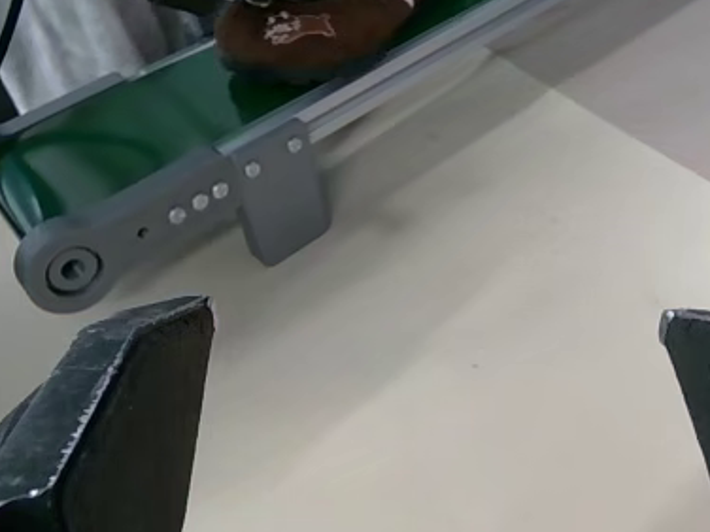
How far away from the viewer does the spot at pixel (656, 46) sit in centimetres? No need to be exact. Answer: 43 cm
Now find how far the spot at pixel (510, 317) is from the spot at pixel (656, 46). Answer in centimetres. No need to be exact. Answer: 23 cm
how far is the spot at pixel (167, 161) from the spot at pixel (129, 414) in real life
Answer in centimetres. No need to be exact. Answer: 24 cm
Guess how far the spot at pixel (280, 68) is from the lens. Answer in centimetres. No need to be exact. Answer: 32 cm
depth of the spot at pixel (152, 408)
Answer in centimetres. No need to be exact. Answer: 8 cm
Judging by depth only, is the spot at pixel (129, 414) nearer to the viewer than the spot at pixel (167, 161)? Yes or no? Answer: yes
Find the depth of the spot at pixel (699, 208). Answer in centimetres. No need to be exact. Answer: 33 cm
I'd like the distance from the camera to the spot at pixel (510, 317). Answer in centimetres. No need to be exact. Answer: 31 cm
